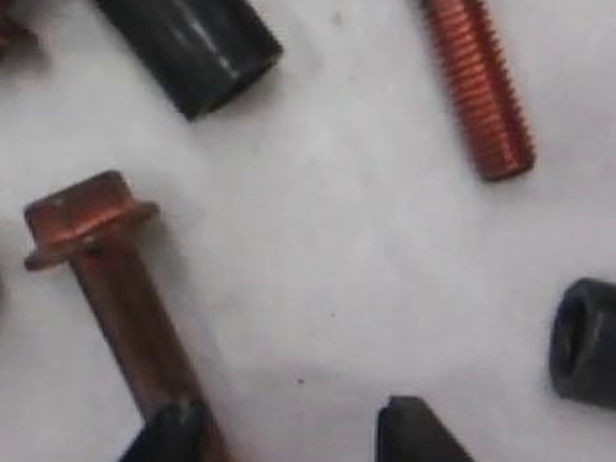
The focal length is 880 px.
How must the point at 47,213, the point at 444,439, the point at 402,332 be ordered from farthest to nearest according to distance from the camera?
the point at 402,332, the point at 47,213, the point at 444,439

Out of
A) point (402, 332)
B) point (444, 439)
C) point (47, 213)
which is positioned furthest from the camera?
point (402, 332)

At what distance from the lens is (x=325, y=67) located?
14.0cm

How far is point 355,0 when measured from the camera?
0.138 m

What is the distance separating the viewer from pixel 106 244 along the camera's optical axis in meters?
0.126

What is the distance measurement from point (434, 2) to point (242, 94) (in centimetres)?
3.4

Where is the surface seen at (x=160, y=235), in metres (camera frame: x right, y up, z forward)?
(-0.025, -0.001, 0.145)

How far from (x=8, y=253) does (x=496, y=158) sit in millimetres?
81

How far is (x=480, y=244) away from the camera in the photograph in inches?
5.72

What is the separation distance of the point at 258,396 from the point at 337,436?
0.049ft

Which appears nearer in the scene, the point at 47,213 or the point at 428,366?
the point at 47,213

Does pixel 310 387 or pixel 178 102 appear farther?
pixel 310 387

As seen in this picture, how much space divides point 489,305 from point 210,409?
0.206ft

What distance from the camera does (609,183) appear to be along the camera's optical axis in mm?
143

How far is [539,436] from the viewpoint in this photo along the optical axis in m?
0.151

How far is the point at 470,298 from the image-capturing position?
0.147 metres

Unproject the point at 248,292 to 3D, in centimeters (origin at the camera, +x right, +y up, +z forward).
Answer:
(-1.0, -1.0, 14.6)

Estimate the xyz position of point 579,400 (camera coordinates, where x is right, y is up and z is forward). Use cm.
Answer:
(4.1, -2.6, 13.5)

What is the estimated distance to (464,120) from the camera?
0.132 metres

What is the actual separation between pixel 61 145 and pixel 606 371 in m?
0.091

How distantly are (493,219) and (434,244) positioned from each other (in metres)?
0.010

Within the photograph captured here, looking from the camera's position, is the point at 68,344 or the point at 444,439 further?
the point at 68,344

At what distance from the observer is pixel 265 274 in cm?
14.6
